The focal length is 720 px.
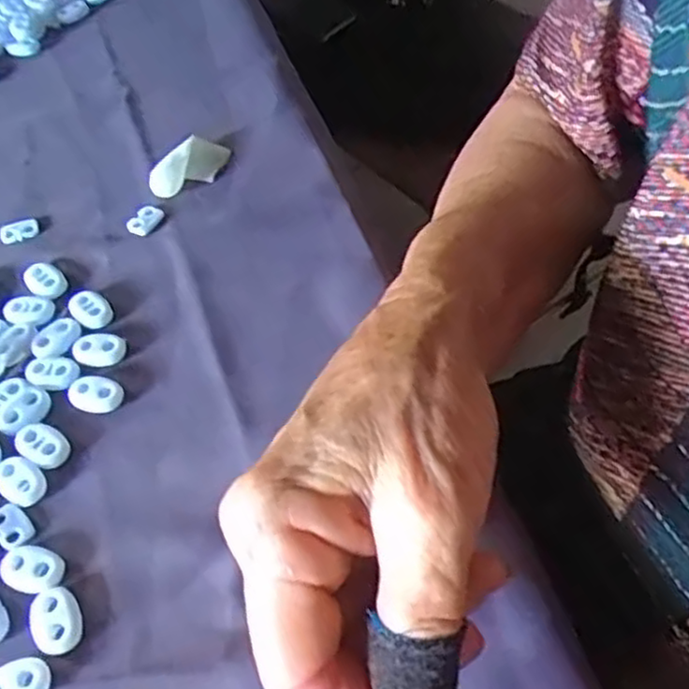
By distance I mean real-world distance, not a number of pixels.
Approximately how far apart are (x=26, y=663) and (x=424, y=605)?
0.479 ft

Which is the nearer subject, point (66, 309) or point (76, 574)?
point (76, 574)

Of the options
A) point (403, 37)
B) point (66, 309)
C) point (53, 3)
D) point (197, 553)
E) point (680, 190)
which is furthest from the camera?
point (403, 37)

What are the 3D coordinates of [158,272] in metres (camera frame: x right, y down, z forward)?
(-0.086, -0.033, 0.333)

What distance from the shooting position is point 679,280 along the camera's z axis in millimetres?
226

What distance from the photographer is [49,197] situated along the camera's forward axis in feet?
1.22

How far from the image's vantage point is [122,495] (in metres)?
0.27

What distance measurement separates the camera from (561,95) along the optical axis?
0.29 meters

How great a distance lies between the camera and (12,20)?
1.486 feet

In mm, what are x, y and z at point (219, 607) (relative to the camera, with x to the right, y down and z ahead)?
(-42, 89, 243)

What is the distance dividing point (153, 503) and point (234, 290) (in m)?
0.10

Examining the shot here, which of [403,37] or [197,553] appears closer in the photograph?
[197,553]

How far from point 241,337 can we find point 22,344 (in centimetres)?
9.5

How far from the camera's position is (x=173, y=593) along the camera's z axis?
9.73 inches

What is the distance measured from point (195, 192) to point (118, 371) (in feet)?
0.37

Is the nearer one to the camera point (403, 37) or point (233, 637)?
point (233, 637)

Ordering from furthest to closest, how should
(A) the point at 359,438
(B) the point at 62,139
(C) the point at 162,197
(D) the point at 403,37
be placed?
(D) the point at 403,37 → (B) the point at 62,139 → (C) the point at 162,197 → (A) the point at 359,438

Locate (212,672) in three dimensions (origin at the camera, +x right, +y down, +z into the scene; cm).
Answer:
(-4.2, 10.5, 23.0)

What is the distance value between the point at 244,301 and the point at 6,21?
0.28 meters

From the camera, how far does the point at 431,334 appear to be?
0.19m

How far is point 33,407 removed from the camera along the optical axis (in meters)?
0.29

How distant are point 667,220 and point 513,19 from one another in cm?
63.8

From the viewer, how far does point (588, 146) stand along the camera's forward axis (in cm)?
28.6
